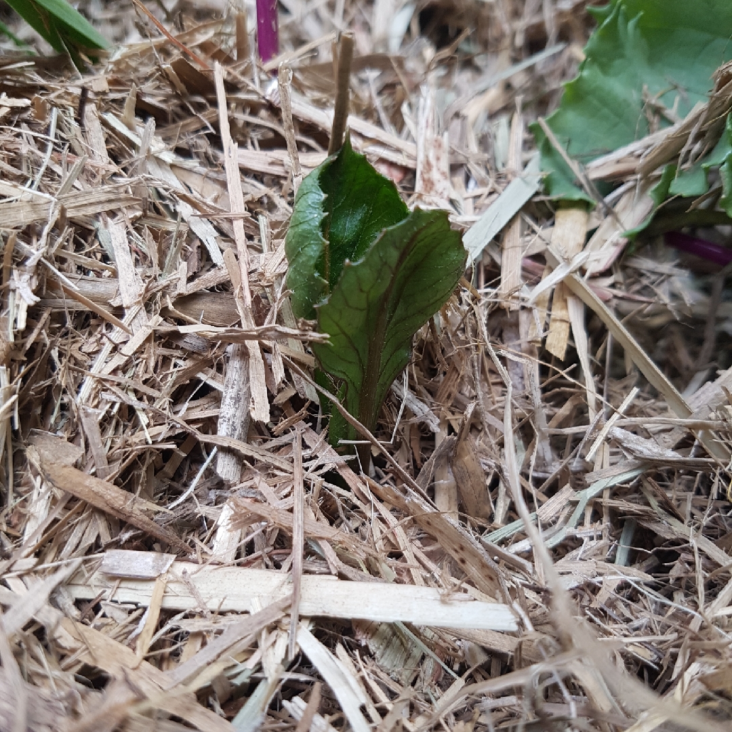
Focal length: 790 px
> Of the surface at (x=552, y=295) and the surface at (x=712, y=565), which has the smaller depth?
The surface at (x=712, y=565)
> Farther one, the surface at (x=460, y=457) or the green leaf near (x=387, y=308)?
The surface at (x=460, y=457)
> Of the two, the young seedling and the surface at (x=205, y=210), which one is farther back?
The surface at (x=205, y=210)
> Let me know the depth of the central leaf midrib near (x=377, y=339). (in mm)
Approx. 140 mm
